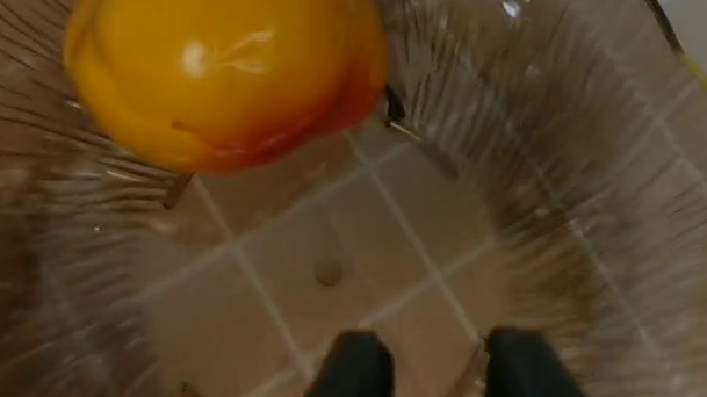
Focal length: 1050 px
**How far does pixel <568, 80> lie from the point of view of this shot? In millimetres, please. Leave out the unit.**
340

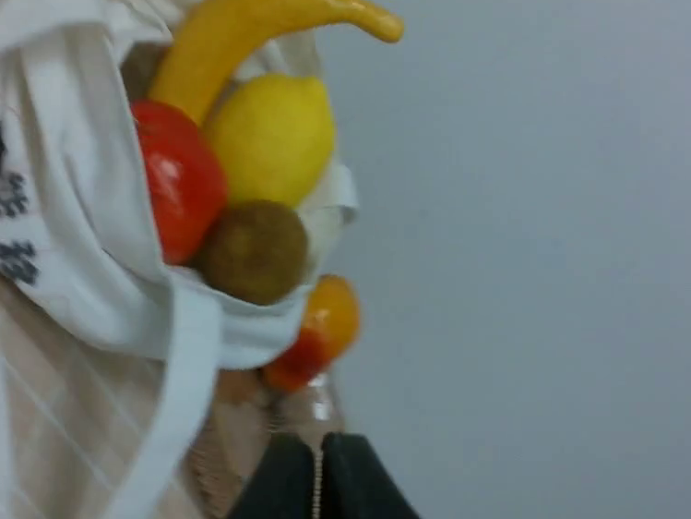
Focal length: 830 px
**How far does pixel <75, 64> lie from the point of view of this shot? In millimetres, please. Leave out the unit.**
337

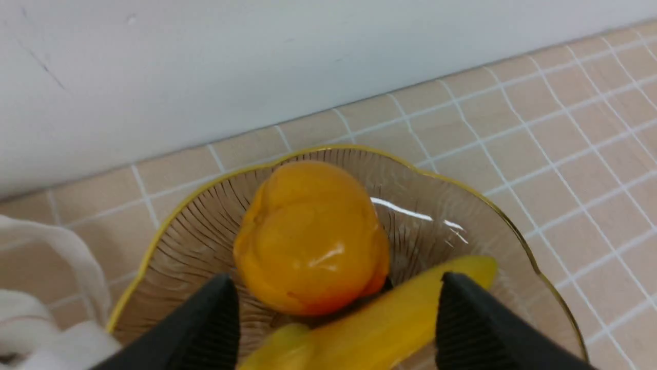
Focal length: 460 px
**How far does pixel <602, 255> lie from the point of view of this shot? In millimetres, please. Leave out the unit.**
360

